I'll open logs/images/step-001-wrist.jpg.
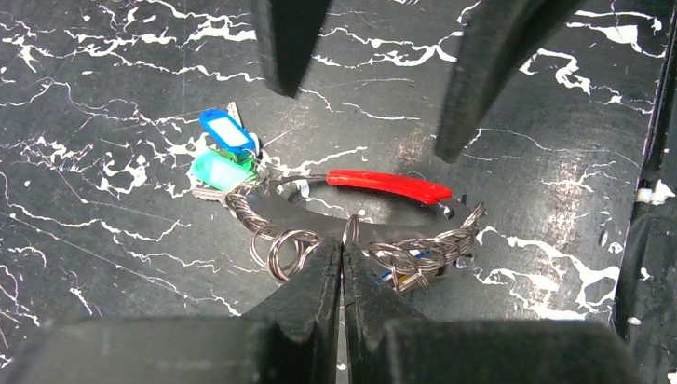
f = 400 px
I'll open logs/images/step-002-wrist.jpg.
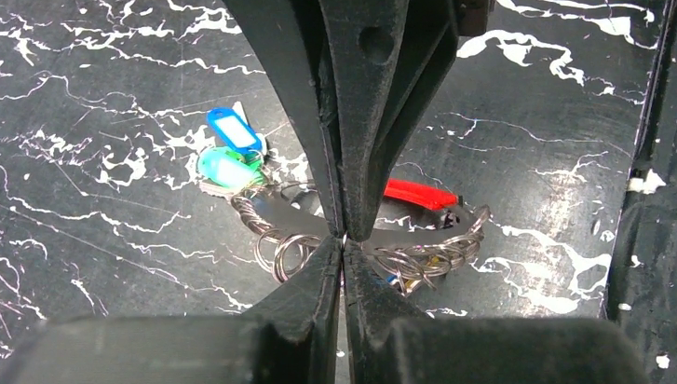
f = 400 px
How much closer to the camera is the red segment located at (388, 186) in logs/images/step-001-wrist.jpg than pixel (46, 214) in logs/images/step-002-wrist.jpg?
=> 0.079 m.
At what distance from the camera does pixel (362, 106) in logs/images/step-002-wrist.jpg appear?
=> ~0.103 m.
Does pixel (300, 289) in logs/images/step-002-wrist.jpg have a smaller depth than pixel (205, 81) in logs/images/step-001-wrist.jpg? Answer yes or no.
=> Yes.
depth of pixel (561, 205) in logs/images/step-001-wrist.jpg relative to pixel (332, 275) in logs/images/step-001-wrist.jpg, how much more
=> ~0.122 m.
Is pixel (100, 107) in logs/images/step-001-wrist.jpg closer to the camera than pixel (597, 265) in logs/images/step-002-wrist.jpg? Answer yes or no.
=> No.
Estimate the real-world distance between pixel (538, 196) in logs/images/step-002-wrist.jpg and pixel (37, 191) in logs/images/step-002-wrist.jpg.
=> ~0.364 m.
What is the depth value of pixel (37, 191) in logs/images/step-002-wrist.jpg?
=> ~0.318 m.
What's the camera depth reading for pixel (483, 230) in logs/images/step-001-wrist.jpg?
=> ~0.232 m.
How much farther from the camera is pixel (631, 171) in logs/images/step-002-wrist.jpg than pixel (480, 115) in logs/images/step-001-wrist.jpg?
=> 0.128 m.
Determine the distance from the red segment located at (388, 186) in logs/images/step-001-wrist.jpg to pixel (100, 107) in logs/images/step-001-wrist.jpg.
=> ~0.250 m.
